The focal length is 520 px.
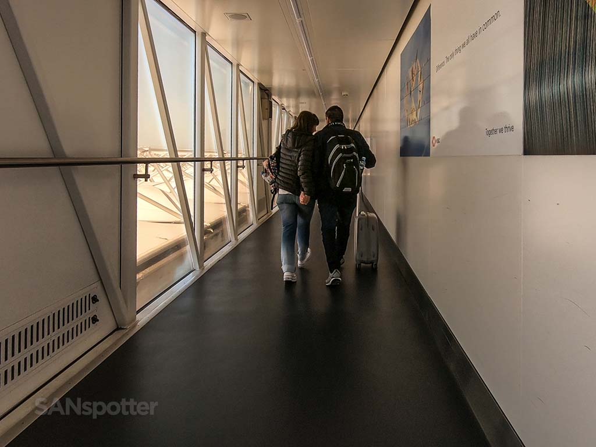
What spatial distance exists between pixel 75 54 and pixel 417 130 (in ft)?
8.82

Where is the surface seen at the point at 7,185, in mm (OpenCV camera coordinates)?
(-1307, -169, 2322)

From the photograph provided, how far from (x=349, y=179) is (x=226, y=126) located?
12.1 ft

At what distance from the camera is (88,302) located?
311 centimetres

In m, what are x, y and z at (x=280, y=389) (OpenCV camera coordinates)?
(-0.09, 0.83, 2.57)

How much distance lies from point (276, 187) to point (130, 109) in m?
1.69

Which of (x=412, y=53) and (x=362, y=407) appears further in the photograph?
(x=412, y=53)

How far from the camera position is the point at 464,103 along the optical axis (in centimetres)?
268

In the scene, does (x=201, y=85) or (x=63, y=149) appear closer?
(x=63, y=149)

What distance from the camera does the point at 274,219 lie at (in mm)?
10648

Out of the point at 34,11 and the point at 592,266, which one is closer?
the point at 592,266

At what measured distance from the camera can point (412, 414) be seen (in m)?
2.32

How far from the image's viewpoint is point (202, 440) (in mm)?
2096

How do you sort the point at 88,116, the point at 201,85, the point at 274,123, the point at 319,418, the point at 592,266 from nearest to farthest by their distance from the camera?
the point at 592,266 < the point at 319,418 < the point at 88,116 < the point at 201,85 < the point at 274,123

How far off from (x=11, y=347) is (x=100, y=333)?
0.87 meters

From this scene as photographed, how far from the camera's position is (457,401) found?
246 cm

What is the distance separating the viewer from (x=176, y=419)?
7.45 feet

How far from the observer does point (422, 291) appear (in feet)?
13.0

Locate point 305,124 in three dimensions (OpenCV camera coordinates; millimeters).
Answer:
(65, -887, 4637)

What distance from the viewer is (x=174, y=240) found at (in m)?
5.09

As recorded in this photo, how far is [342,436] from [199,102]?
440cm

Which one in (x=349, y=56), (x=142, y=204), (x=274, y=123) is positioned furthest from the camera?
(x=274, y=123)

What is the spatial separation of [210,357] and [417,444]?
1.36 m
